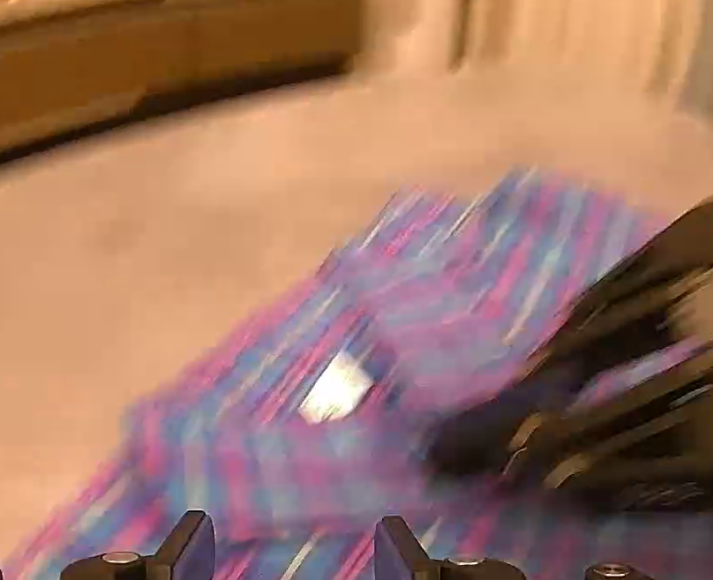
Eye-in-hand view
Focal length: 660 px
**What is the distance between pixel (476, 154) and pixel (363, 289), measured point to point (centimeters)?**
24.4 cm

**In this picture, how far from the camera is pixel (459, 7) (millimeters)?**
1954 mm

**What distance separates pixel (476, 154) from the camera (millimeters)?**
517 mm

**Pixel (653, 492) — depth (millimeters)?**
178 mm

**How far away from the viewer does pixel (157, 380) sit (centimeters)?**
26.9 cm

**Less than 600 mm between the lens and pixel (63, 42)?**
No

